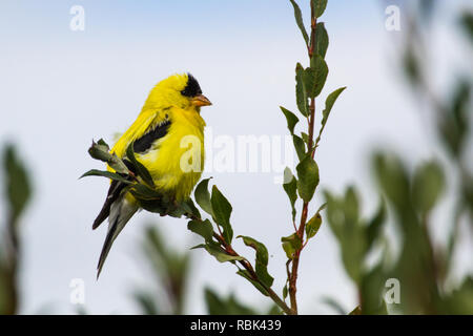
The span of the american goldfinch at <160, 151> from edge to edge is 46 millimetres.
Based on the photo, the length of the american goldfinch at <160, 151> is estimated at 120 millimetres.
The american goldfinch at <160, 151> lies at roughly 468 millimetres from the camera.
